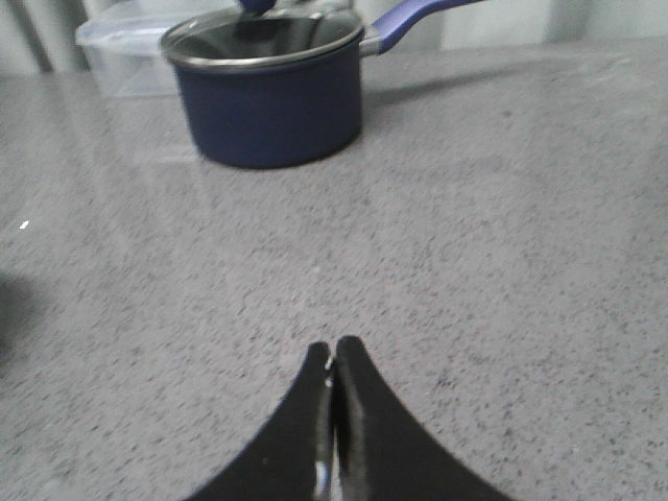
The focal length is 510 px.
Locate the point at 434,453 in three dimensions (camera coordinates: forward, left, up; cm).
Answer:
(7.0, -1.4, -2.9)

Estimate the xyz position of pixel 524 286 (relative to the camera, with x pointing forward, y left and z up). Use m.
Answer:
(0.310, -0.116, -0.029)

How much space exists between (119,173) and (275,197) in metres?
0.16

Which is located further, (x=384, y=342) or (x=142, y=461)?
(x=384, y=342)

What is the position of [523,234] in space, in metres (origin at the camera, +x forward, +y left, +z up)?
(0.348, -0.130, 0.003)

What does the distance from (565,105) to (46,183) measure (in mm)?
493

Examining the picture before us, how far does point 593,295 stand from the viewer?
0.30 m

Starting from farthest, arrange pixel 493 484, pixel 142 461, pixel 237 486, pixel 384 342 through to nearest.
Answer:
pixel 384 342, pixel 142 461, pixel 493 484, pixel 237 486

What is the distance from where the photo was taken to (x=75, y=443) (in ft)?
0.77

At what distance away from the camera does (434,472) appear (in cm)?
6.5

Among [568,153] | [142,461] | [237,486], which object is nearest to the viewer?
[237,486]

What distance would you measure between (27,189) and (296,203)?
0.25 metres

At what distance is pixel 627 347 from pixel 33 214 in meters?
0.44

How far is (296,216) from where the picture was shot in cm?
39.7

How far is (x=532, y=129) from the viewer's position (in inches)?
18.39

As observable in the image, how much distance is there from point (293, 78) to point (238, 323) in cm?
20.6

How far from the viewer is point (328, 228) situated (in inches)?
15.05

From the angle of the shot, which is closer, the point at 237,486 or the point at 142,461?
the point at 237,486

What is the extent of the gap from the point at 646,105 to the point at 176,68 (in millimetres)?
428

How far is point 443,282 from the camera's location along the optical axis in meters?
0.32

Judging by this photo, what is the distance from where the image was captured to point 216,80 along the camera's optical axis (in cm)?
41.0

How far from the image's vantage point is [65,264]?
377mm
